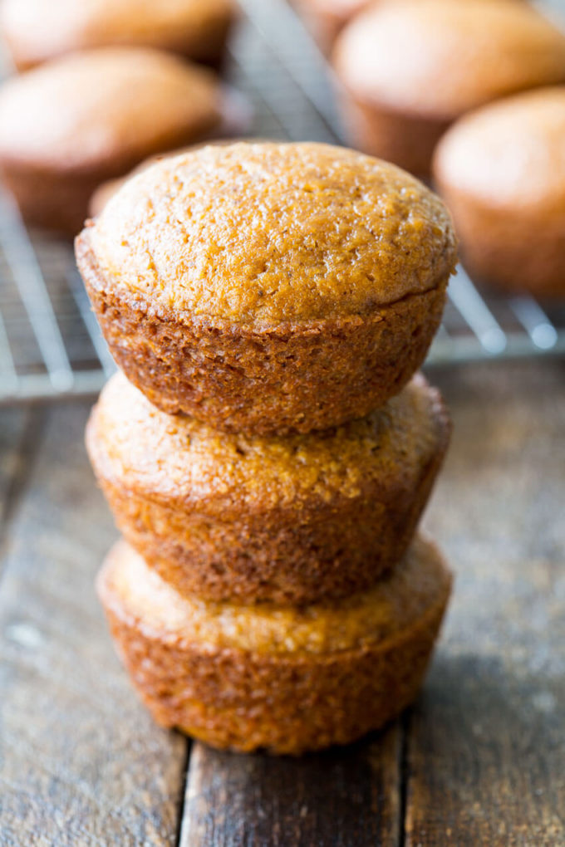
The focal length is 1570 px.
Depth comparison of pixel [557, 499] and the stack of muffin seen at [271, 439]: the farther is pixel [557, 499].
A straight line from the bottom muffin seen at [275, 654] to the stack of muffin seen at [271, 439] would be 0.045 meters long.
From the camera, pixel [19, 680] is more distant than pixel [277, 222] by 0.076 meters.
